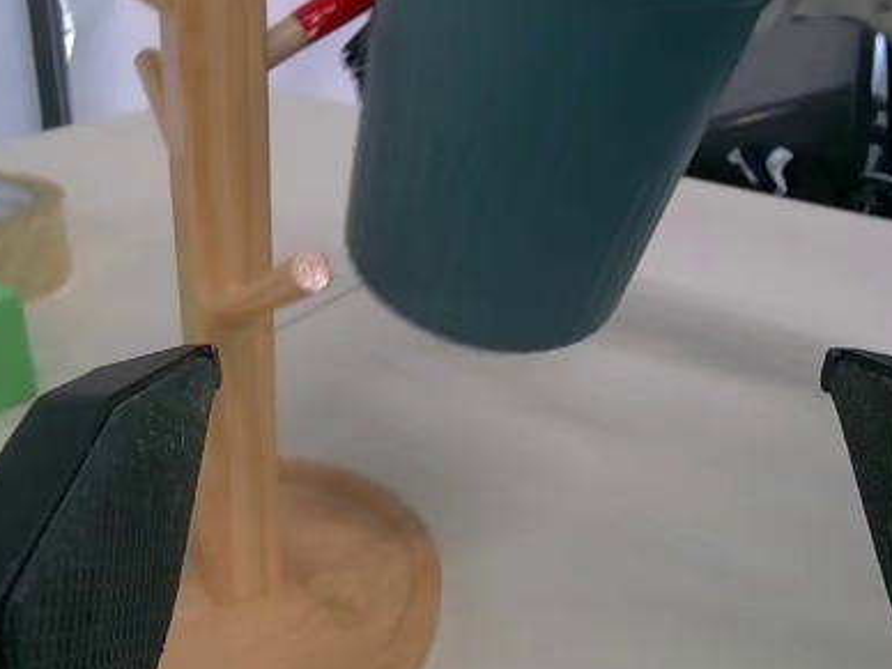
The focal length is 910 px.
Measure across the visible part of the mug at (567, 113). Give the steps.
Physical size ≈ 7.9 cm
Edge pixels: (373, 16), (683, 171)
Size in the image = sqrt((683 - 373)^2 + (171 - 16)^2) = 347 px
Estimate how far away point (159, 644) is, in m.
0.083
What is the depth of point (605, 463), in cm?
36.1
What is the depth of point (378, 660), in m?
0.253
